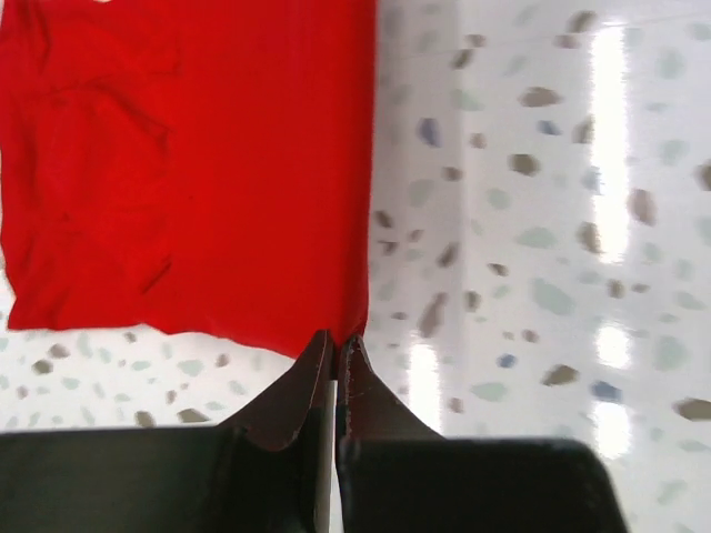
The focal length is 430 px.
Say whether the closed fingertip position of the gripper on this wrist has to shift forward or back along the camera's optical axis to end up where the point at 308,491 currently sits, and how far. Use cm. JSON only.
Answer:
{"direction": "back", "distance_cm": 8.7}

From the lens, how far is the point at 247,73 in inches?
11.20

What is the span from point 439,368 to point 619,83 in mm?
195

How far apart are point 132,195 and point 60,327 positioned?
0.439 feet

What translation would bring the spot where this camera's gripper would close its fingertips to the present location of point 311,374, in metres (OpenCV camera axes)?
(-0.004, 0.000, -0.045)

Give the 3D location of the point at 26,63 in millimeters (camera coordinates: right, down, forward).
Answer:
(-265, -162, 337)

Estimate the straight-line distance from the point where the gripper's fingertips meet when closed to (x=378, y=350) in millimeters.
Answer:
140

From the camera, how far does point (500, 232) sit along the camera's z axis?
0.26 m

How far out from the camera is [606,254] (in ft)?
0.80

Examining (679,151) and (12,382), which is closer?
(679,151)

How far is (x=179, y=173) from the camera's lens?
0.31m

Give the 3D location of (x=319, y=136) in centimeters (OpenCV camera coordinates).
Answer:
(-2.7, -8.4, 27.1)

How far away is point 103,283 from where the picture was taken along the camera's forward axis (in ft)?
1.10

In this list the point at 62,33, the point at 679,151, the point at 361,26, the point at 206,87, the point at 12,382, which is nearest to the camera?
the point at 679,151

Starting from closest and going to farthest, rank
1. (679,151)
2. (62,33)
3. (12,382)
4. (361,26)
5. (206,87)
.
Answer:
(679,151)
(361,26)
(206,87)
(62,33)
(12,382)

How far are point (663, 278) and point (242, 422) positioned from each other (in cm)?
24.9

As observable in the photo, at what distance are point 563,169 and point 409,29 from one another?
13.0 centimetres

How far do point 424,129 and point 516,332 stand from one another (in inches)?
5.40

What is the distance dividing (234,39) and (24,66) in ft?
0.62

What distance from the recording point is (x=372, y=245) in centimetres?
28.3

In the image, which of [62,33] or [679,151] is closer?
[679,151]

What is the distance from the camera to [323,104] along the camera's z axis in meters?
0.27

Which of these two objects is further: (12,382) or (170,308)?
(12,382)

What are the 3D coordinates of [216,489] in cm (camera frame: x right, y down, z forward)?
(-1.1, 1.7, 3.3)

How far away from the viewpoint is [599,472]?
0.03 meters

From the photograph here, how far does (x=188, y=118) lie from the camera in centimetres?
30.3

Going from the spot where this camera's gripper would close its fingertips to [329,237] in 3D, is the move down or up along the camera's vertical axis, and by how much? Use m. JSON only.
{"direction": "up", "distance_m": 0.045}
